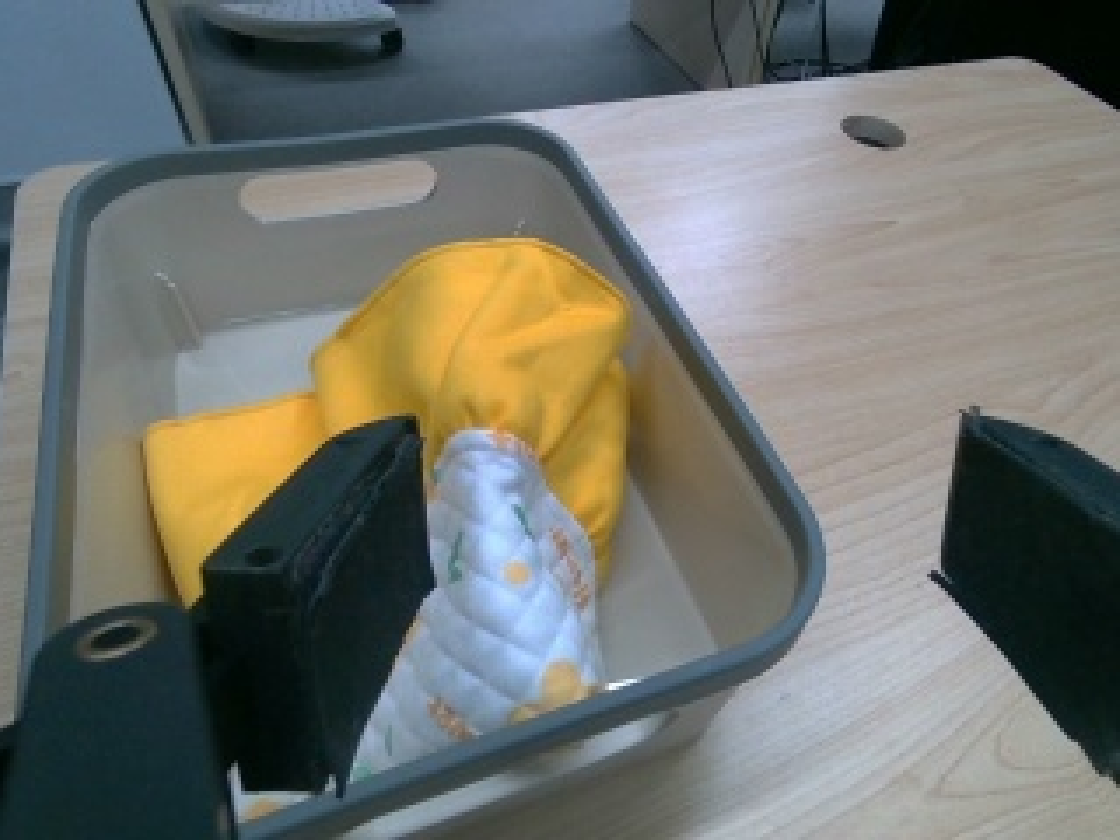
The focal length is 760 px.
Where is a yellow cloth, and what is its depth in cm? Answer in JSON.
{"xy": [477, 348], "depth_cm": 22.5}
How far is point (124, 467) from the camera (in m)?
0.24
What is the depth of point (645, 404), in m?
0.29
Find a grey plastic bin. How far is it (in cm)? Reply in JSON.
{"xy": [229, 243], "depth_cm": 32.8}
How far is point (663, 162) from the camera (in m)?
0.50
